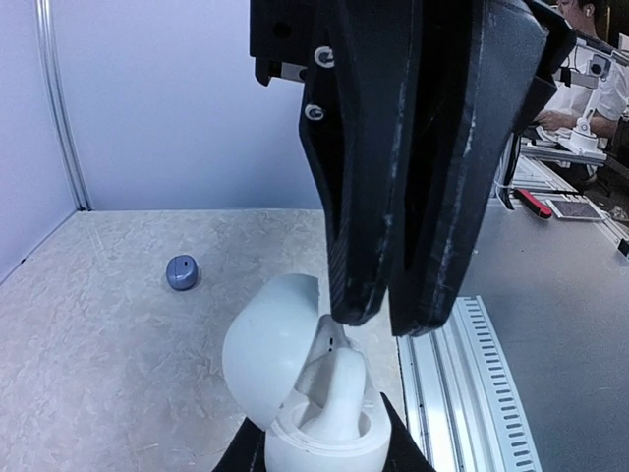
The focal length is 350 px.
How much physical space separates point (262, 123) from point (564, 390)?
0.674 meters

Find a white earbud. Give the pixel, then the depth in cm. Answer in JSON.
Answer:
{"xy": [341, 388], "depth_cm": 6.7}

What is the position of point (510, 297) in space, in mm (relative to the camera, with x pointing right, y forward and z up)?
(277, 436, -86)

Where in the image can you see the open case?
(260, 354)

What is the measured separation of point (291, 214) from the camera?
65.8 centimetres

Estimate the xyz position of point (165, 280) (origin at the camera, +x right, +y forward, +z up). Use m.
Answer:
(-0.229, 0.496, -0.067)

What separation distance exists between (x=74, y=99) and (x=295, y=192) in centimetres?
58.7

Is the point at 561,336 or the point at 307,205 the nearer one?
the point at 561,336

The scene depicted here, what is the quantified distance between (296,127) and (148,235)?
1.175 ft

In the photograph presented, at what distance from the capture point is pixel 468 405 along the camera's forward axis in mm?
304

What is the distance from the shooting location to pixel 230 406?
12.57 inches

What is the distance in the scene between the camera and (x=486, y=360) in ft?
1.150

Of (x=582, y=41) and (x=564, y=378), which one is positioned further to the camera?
(x=582, y=41)

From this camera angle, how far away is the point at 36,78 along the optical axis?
555 millimetres

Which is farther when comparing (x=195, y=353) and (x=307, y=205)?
(x=307, y=205)

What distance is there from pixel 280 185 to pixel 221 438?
0.545m

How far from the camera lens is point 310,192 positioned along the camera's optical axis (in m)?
0.743

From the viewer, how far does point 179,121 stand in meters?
0.672

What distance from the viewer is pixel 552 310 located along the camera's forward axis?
15.93 inches
